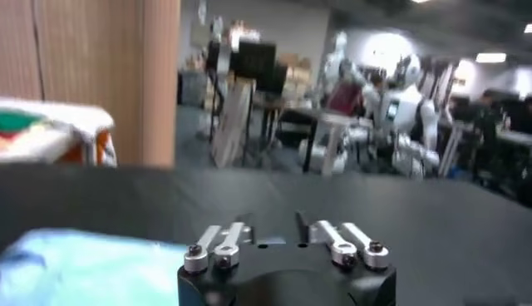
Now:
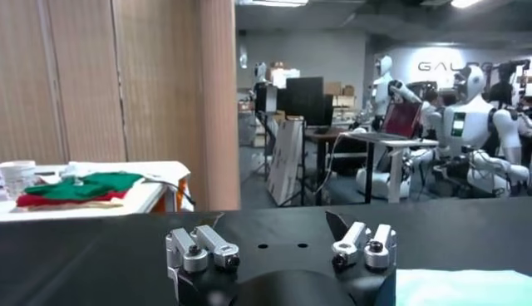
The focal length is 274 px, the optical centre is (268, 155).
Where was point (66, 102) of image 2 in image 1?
out of view
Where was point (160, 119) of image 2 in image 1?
[89, 59]
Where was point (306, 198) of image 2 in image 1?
[247, 163]
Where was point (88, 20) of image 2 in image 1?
out of view
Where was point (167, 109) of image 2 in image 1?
[98, 49]
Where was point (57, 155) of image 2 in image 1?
out of view
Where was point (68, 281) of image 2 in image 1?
out of view
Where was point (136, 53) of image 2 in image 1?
out of view
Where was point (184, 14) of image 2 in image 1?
out of view
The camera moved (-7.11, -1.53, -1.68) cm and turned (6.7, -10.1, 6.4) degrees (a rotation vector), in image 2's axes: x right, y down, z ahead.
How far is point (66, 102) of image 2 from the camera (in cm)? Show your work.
Match in image 1: out of view, so can't triangulate
Depth: about 150.4 cm
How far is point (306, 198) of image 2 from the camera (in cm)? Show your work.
Match in image 1: (247, 163)
Lens distortion: small
Without the rotation = (247, 163) rotated by (-6.7, 10.1, -6.4) degrees = (298, 195)
Disparity in x = 298 - 306 = -8 px, too small to triangulate
Depth: about 272.0 cm
